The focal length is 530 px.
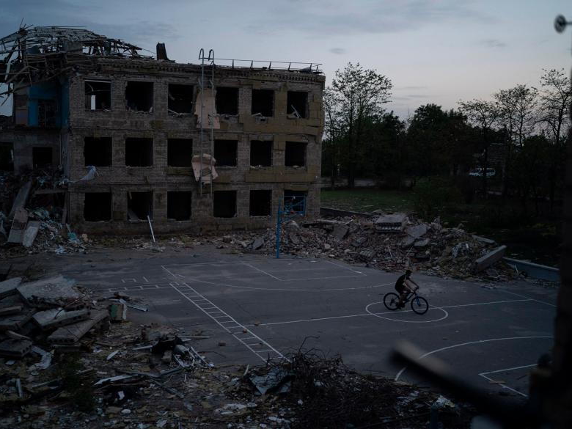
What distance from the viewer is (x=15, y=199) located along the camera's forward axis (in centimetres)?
3209

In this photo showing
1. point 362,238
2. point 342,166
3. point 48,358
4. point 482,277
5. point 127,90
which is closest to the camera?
point 48,358

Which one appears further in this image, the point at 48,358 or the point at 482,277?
the point at 482,277

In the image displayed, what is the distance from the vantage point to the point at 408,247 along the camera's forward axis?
93.9ft

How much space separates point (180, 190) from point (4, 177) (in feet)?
36.4

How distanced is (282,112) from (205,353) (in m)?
25.2

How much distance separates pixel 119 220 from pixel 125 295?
14.7 meters

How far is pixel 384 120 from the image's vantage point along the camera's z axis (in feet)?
243

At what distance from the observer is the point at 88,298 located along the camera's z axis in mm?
18394

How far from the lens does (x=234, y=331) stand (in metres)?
16.5

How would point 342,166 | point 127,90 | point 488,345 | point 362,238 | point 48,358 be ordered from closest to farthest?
point 48,358, point 488,345, point 362,238, point 127,90, point 342,166

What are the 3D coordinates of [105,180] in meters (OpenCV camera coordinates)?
(-11.27, -2.16, 33.30)

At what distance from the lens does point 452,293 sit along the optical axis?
73.7ft

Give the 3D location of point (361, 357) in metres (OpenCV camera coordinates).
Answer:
(2.08, 3.91, 14.59)

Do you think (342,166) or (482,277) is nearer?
(482,277)

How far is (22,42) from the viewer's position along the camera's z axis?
33026mm

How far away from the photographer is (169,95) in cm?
3609

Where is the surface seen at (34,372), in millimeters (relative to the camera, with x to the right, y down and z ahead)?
(-5925, 3725, 12507)

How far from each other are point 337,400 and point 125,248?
74.5 feet

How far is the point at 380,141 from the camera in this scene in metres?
67.0

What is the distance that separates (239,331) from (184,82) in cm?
2252

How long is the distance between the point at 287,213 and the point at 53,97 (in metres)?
17.7

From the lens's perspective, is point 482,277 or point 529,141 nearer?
point 482,277
